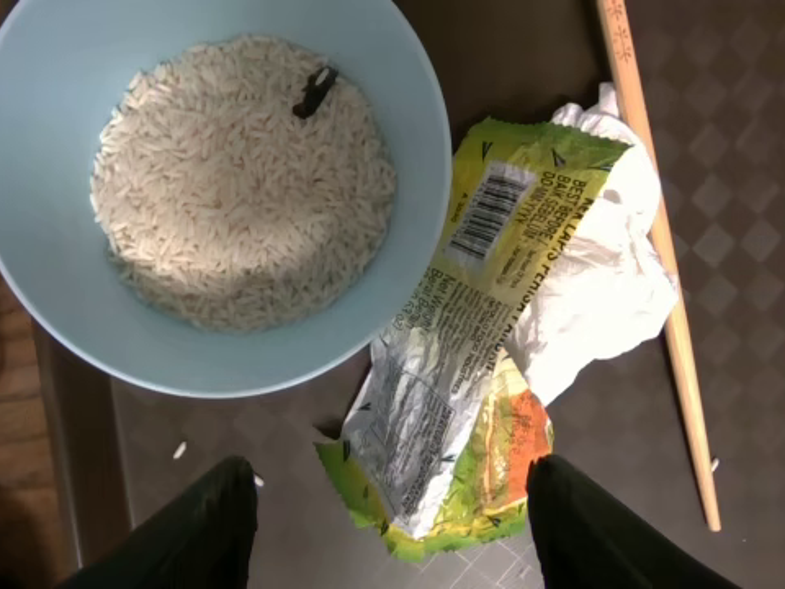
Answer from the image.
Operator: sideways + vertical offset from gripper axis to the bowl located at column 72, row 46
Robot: 3.4 inches to the left; 2.7 inches up.
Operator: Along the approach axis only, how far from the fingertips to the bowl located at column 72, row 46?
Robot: 3.5 inches.
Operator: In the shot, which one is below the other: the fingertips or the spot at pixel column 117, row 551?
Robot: The spot at pixel column 117, row 551.
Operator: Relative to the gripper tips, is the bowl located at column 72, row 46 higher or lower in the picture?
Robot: Higher.
